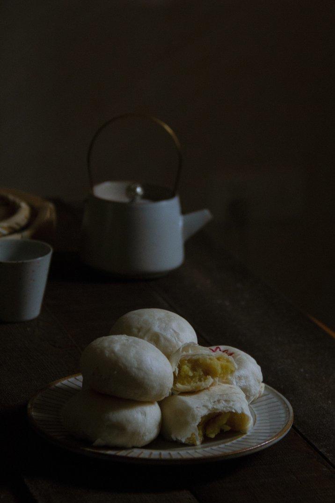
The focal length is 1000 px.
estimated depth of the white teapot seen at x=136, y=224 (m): 1.206
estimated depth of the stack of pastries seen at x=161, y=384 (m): 0.744
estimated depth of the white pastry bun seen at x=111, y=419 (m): 0.736
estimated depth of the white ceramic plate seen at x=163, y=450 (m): 0.746
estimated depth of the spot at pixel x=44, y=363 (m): 0.944
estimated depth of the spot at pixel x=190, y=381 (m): 0.781
